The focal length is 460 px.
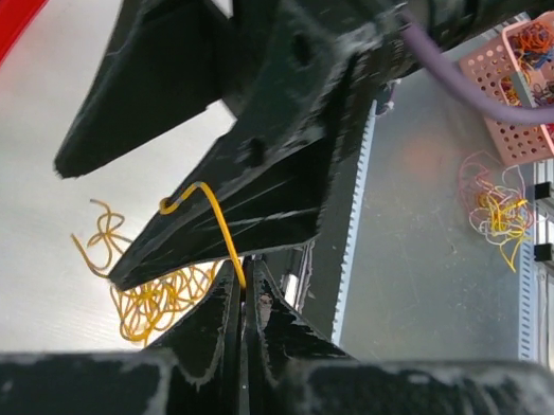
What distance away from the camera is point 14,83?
35.8cm

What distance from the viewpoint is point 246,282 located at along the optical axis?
11.9cm

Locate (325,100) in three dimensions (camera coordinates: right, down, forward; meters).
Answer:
(0.012, -0.027, 0.115)

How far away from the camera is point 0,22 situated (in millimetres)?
320

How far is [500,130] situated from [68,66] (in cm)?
64.2

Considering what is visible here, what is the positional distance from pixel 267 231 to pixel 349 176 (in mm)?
394

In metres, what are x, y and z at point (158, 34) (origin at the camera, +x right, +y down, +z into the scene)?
(-0.044, -0.064, 0.165)

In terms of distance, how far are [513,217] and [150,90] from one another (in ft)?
2.211

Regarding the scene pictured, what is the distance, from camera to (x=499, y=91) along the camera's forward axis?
718mm

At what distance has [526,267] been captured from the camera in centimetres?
74.0

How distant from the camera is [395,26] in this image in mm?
101

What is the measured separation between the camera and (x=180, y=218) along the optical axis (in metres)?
0.144

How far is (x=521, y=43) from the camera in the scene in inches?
32.57

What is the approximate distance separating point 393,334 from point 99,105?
46.0 cm

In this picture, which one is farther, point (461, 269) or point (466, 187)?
point (466, 187)

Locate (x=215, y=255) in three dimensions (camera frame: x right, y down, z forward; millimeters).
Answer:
(-24, 19, 177)

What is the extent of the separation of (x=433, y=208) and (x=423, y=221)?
34 mm

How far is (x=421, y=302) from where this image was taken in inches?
22.86

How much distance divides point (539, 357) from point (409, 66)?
0.706 m

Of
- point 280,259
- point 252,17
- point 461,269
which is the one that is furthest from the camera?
point 461,269

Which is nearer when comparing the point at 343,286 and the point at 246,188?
the point at 246,188

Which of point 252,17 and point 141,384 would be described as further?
point 252,17

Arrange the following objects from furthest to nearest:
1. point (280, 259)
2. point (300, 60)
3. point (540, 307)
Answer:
point (540, 307)
point (280, 259)
point (300, 60)
